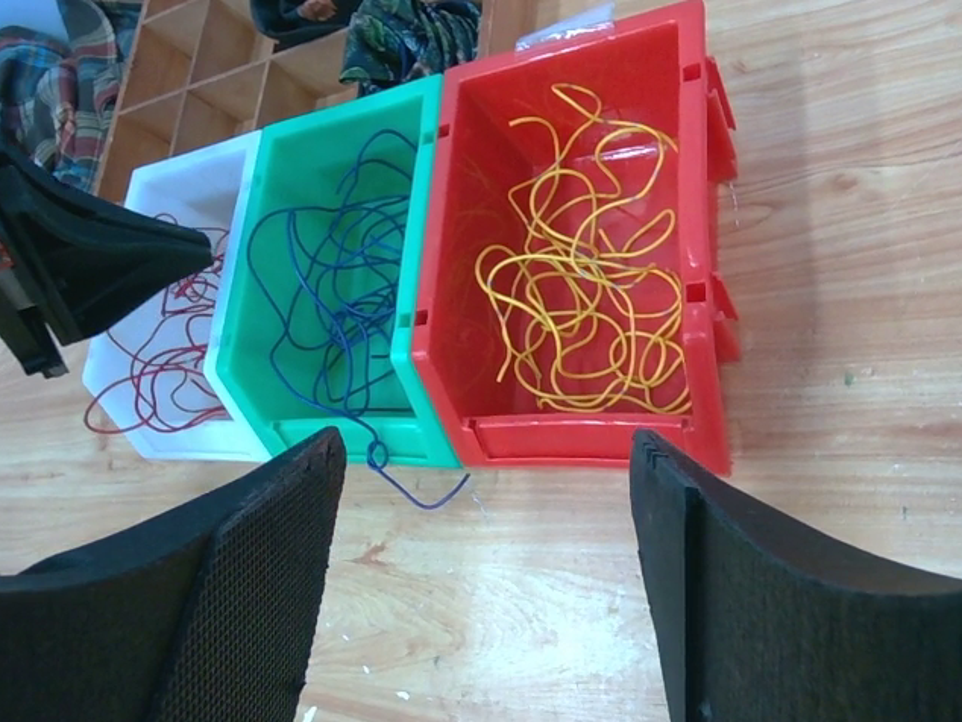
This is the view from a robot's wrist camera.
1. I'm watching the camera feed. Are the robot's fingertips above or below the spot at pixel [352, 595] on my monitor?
above
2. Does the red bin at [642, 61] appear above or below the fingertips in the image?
above
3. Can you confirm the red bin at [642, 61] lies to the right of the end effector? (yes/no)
yes
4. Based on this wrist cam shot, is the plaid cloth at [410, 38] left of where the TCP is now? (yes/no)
yes
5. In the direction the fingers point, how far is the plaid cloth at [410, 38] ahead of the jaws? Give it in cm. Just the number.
27.5
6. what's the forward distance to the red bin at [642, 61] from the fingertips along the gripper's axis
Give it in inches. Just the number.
7.4
